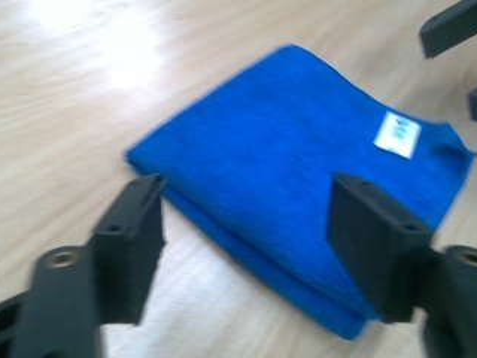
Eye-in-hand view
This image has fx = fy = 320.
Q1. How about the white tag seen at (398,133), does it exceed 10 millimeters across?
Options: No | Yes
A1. Yes

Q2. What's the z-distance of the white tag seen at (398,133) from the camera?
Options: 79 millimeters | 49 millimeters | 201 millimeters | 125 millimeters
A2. 201 millimeters

